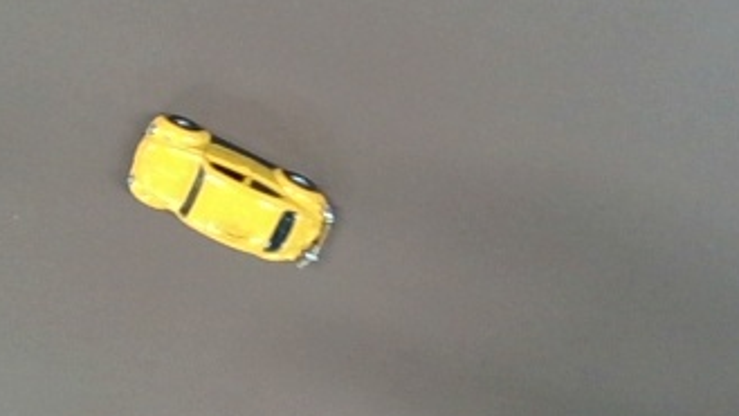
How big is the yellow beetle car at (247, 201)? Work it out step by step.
True span ≈ 11.0 cm
Edge pixels: (137, 146), (324, 240)
Apparent span = √((324 − 137)² + (240 − 146)²) = 209 px
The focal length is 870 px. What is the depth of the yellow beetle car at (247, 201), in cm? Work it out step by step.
Depth = focal length × true span ÷ apparent span = 870 × 11.0 ÷ 209 = 45.8 cm
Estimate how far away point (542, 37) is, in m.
0.428
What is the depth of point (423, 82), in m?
0.442
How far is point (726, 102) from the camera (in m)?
0.432
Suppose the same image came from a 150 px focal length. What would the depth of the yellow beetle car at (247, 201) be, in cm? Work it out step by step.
Depth = focal length × true span ÷ apparent span = 150 × 11.0 ÷ 209 = 7.9 cm
